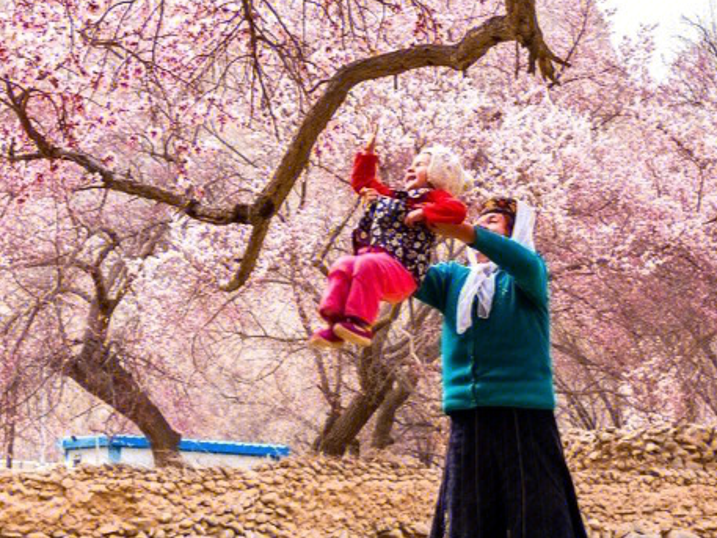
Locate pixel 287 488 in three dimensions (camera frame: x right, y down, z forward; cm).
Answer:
(-89, 276, 1702)

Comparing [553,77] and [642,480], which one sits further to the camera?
[642,480]

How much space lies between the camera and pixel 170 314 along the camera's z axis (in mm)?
18592

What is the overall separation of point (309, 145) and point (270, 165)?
45.1 ft

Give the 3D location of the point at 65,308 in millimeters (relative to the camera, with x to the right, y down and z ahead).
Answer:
(-4386, 587, 20072)

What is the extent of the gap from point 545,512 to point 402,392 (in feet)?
48.5

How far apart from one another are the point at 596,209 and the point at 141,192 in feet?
46.8

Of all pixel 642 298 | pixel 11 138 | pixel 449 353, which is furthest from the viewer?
pixel 642 298

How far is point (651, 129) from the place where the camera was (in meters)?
24.4

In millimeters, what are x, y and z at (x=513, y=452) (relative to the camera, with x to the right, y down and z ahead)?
(532, 631, 4714)

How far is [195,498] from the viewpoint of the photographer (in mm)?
16911

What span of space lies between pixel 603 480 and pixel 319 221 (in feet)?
16.8

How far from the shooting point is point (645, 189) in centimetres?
2012

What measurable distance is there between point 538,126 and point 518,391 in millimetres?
13910

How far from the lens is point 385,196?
14.3ft

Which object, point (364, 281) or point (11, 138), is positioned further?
point (11, 138)

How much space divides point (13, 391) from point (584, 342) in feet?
31.5

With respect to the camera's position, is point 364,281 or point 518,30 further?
point 518,30

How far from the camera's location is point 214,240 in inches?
687

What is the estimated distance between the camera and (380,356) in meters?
18.6

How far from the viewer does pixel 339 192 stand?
20.2 meters

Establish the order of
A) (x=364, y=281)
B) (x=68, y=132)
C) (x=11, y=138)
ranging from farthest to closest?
(x=11, y=138) → (x=68, y=132) → (x=364, y=281)

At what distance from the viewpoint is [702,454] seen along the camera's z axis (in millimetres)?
19264
